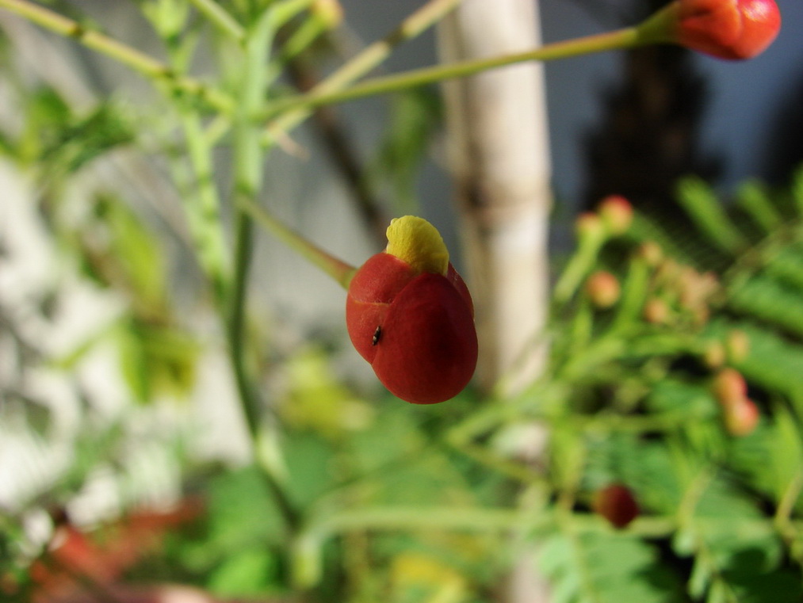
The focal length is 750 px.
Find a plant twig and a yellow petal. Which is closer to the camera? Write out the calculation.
Plant twig: pixel (451, 72), depth ≈ 7.4 cm
Yellow petal: pixel (418, 244), depth ≈ 5.3 cm
Compare the depths: 5.3 < 7.4
Closer to the camera: yellow petal
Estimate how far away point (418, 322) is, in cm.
5.2
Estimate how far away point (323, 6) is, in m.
0.104
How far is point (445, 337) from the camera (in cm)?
5.1
